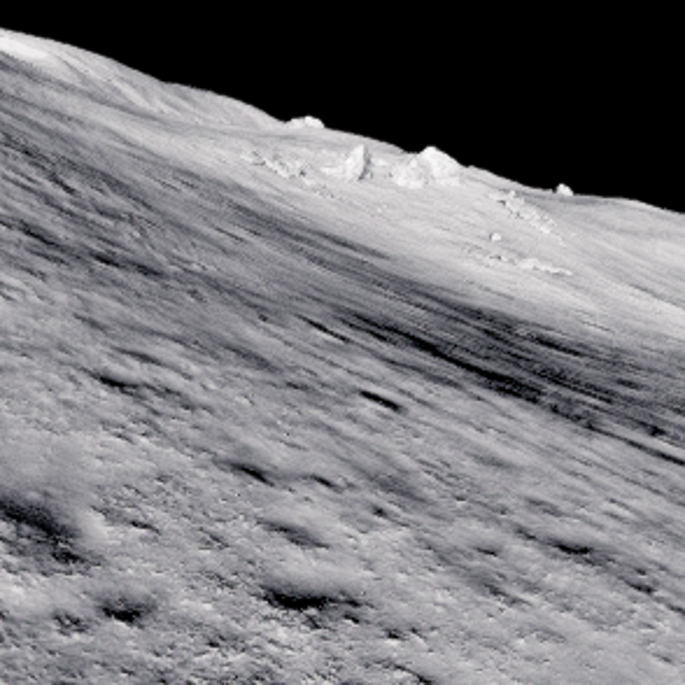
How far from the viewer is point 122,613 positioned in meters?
5.83

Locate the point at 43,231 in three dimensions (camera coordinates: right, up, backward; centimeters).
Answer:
(-572, 224, -1512)

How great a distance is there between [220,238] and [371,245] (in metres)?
15.2

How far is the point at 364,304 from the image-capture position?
65.6 feet

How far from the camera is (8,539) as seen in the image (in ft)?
20.5

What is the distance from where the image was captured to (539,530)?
937 centimetres

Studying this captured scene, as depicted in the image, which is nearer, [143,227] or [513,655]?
[513,655]

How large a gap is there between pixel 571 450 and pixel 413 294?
1334 centimetres

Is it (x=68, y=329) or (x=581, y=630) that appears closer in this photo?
(x=581, y=630)

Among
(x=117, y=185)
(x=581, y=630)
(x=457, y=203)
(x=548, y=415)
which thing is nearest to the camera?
(x=581, y=630)

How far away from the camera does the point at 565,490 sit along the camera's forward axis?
36.0 feet

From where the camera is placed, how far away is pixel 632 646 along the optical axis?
7.37m

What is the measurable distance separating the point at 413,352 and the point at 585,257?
119 feet

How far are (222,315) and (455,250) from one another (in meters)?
28.9

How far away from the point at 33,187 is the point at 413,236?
83.9 ft

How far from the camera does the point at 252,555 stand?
699 centimetres

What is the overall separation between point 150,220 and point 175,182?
11.8 metres

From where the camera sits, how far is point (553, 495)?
10.6m

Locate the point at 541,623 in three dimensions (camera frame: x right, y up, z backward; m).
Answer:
(1.94, -2.64, -7.30)

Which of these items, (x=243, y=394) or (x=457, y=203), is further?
(x=457, y=203)

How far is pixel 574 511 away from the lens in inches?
405

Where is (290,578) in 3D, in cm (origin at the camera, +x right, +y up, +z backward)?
(-40, -199, -681)

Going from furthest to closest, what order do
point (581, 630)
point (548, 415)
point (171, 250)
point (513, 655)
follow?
point (171, 250), point (548, 415), point (581, 630), point (513, 655)
